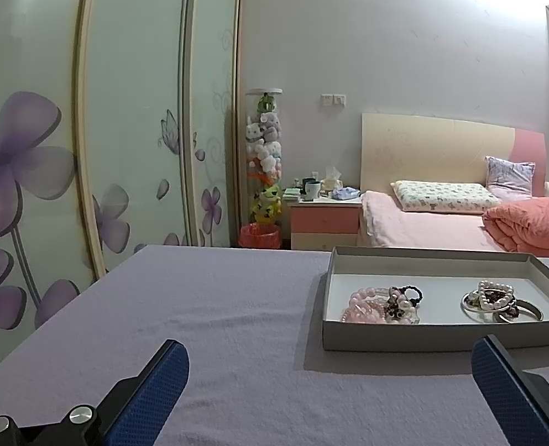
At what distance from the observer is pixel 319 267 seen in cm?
48.8

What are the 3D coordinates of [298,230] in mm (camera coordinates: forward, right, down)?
(2116, 150, 44)

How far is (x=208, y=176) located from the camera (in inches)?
72.58

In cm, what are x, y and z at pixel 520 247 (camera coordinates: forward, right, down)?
(113.4, 100.0, 8.8)

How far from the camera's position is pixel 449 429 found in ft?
0.63

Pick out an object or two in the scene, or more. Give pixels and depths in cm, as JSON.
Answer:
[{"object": "tray", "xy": [453, 332], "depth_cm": 26.9}, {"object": "purple cloth", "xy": [241, 436], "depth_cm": 21.0}]

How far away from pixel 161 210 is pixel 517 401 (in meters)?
1.43

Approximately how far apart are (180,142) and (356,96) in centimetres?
125.2

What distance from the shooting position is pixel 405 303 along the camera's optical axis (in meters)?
0.34

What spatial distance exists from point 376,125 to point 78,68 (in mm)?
1855

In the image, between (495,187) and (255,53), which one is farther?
(255,53)

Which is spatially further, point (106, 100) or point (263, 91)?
point (263, 91)

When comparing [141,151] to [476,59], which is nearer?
[141,151]

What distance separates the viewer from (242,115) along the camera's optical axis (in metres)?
2.25

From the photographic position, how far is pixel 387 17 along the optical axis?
1953mm

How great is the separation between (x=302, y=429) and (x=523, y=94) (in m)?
2.69

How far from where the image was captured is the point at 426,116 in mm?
2090

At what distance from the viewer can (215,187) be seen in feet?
6.53
